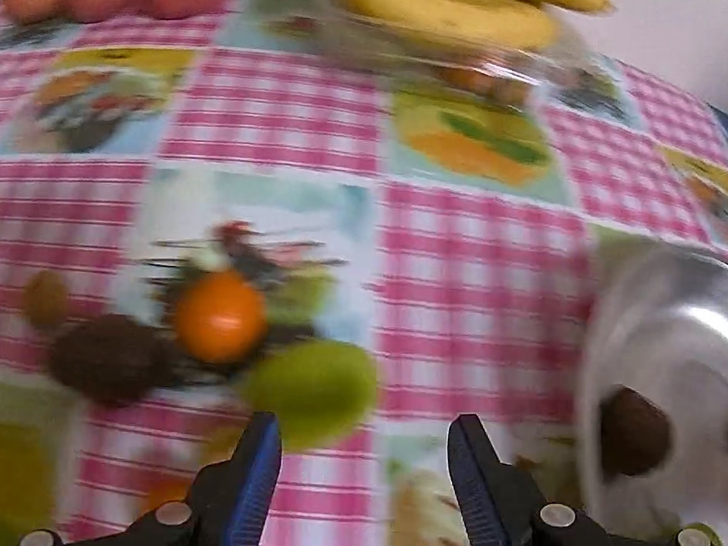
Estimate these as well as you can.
Prompt: Quick one: tapping the dark brown fruit at [636, 433] to move it nearer the green fruit at [319, 388]. right or left side, as seen in the image?
a) left b) right
Response: b

Prompt: In standard pixel coordinates, does the dark brown fruit at [636, 433] have a larger x-coordinate than the small round fruit at [220, 311]?
a) no b) yes
Response: b

Prompt: Where would you grab the small round fruit at [220, 311], its left or right side, to pull it in toward the middle of the image?
a) left b) right
Response: b

